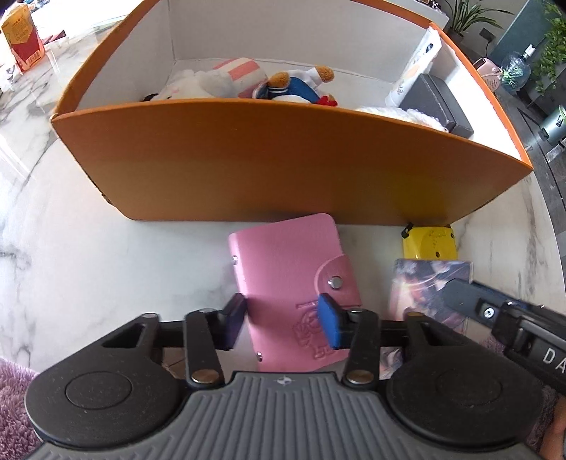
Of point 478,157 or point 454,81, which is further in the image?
point 454,81

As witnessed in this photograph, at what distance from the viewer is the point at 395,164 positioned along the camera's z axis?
0.420 feet

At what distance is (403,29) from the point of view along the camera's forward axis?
0.21 metres

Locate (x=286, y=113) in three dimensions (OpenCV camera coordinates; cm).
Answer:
(0.1, -4.8, 9.5)

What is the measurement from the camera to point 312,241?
0.17 meters

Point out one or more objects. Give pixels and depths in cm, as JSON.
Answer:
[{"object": "marble table", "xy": [88, 247], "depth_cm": 16.9}, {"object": "pink card wallet", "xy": [290, 283], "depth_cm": 15.5}]

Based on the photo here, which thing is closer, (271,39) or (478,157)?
(478,157)

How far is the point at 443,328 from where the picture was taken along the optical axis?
0.08 m

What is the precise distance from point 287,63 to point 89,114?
26.2 centimetres

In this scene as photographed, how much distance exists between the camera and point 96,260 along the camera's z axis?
0.17 meters

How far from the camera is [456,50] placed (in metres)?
0.17

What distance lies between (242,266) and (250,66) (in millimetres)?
149

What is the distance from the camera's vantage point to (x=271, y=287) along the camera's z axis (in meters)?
0.15

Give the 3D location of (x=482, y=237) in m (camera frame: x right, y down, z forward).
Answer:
(0.224, 0.001, 0.236)

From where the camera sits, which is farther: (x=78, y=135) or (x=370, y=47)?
(x=370, y=47)

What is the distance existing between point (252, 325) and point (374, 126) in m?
0.12

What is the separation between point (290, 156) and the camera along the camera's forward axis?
121 millimetres

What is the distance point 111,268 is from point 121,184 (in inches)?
2.95
